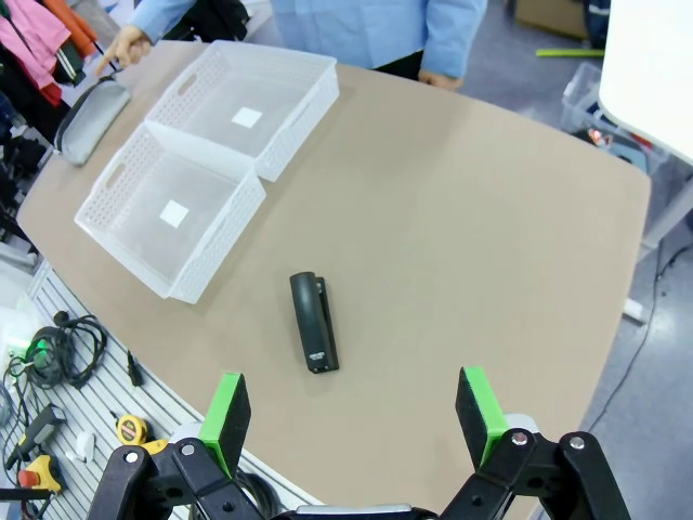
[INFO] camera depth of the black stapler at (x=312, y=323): 43.9 cm
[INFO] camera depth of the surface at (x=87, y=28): 140.1 cm
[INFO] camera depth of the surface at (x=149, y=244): 58.6 cm
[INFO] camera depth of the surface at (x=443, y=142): 53.9 cm
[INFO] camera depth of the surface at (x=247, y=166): 52.1 cm
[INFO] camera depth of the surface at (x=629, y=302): 117.5 cm
